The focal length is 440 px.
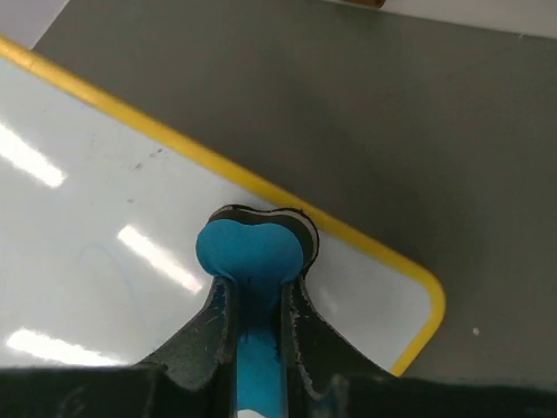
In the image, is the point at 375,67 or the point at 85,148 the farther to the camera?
the point at 375,67

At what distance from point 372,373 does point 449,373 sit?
13.6cm

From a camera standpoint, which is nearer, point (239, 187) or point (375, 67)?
point (239, 187)

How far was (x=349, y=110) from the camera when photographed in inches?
9.18

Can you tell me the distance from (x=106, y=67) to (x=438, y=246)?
0.29 meters

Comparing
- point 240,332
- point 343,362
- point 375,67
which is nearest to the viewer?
point 343,362

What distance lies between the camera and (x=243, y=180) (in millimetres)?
153

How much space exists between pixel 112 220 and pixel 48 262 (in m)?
0.03

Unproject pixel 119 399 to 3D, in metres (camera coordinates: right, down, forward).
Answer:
(-0.012, 0.014, 0.032)

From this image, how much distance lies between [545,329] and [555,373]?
0.057ft

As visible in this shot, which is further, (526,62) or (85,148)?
(526,62)

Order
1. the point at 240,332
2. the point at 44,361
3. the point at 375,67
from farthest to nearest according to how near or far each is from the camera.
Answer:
the point at 375,67, the point at 44,361, the point at 240,332

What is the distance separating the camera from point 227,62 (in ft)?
0.92

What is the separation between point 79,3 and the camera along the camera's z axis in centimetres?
37.7

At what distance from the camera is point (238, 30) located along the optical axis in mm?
278

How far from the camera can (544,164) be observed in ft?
0.60

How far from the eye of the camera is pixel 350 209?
0.747 ft

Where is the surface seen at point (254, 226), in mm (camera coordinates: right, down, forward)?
(-7, 5, 132)

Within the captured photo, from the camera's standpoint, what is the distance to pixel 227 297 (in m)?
0.12

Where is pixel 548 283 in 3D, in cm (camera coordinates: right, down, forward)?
(11.0, 3.1, 17.8)

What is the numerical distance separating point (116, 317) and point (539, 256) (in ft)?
0.56

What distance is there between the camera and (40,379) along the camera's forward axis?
0.03m

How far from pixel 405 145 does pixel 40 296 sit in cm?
17.2
